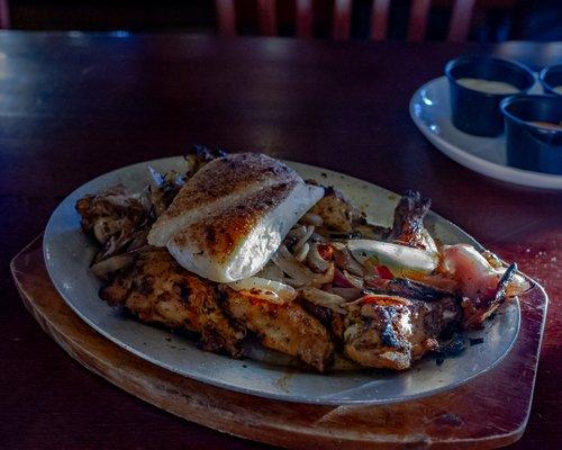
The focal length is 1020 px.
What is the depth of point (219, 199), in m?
0.596
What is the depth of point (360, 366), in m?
0.562
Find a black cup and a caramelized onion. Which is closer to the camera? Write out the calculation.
Black cup: at (482, 102), depth ≈ 79.4 cm
Caramelized onion: at (264, 289), depth ≈ 57.2 cm
Compare the depths: 57.2 < 79.4
Closer: caramelized onion
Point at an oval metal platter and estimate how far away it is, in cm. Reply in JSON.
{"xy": [263, 369], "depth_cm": 55.5}
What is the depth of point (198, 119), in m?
0.830
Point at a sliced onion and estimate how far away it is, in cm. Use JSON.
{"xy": [393, 255], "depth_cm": 60.3}
